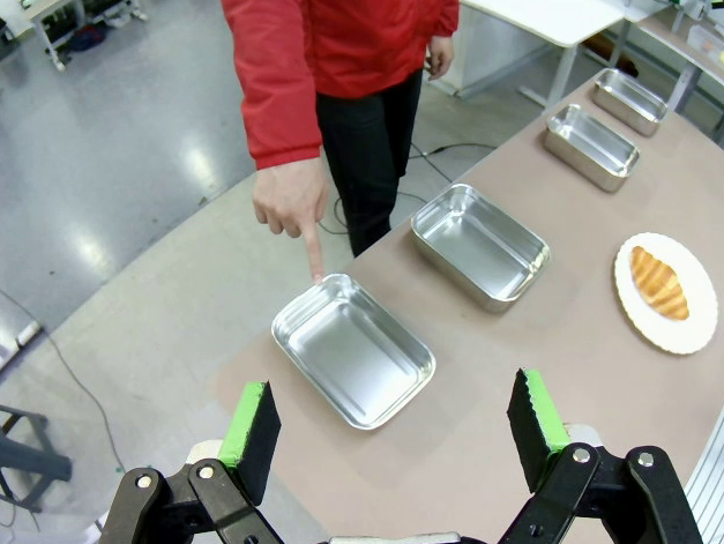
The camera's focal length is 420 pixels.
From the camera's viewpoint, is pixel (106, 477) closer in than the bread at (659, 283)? Nope
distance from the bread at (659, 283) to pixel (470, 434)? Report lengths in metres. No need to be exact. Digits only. 0.38
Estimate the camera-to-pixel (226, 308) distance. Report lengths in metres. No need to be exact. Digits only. 1.57
